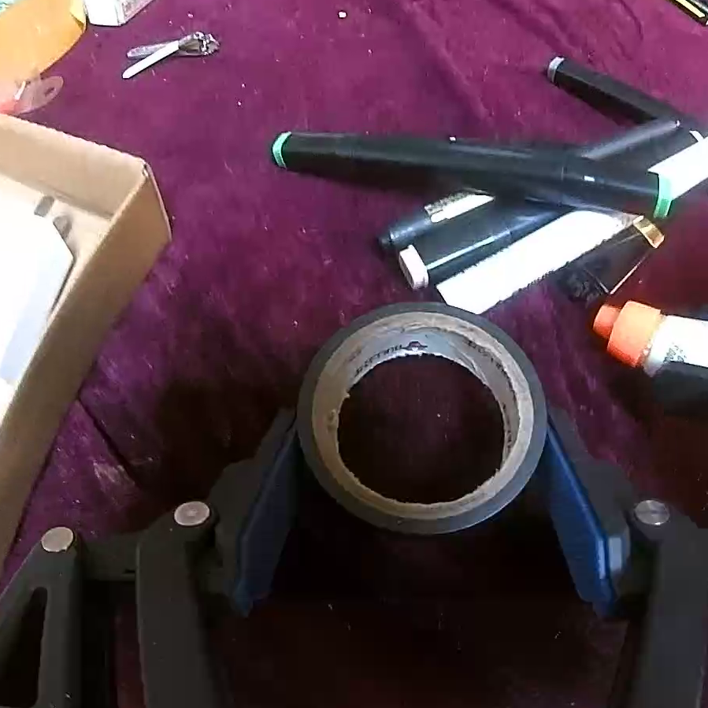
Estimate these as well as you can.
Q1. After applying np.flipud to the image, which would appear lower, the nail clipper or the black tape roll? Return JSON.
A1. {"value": "the nail clipper"}

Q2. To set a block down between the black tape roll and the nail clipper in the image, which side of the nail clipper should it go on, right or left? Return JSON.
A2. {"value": "right"}

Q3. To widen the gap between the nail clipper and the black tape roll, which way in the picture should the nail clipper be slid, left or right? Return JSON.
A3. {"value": "left"}

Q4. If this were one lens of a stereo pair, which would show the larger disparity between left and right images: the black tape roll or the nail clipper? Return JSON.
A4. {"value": "the black tape roll"}

